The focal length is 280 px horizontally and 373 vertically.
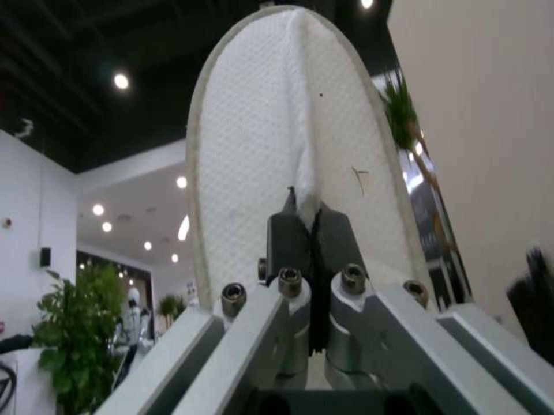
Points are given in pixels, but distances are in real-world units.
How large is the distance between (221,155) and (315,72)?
7.1 cm

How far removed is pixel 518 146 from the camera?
1.170 meters

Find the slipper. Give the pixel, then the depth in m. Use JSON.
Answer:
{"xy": [300, 150], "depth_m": 0.148}

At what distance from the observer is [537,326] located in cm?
121.3

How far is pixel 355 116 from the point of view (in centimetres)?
17.0

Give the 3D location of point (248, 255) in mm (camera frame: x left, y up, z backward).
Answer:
(16, -19, -148)

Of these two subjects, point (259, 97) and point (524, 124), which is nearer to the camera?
point (259, 97)

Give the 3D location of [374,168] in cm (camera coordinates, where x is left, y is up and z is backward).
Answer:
(-5.4, 1.7, -15.9)

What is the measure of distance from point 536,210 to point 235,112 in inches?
57.22

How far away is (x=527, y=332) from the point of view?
1.278 metres

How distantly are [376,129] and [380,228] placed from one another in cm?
4.9

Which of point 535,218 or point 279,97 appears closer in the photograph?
point 279,97

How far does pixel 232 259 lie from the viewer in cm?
14.8

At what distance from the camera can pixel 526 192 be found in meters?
1.180

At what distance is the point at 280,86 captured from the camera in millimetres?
179

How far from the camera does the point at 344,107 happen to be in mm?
171

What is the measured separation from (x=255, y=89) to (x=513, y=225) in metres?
1.556

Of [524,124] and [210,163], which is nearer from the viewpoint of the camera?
[210,163]
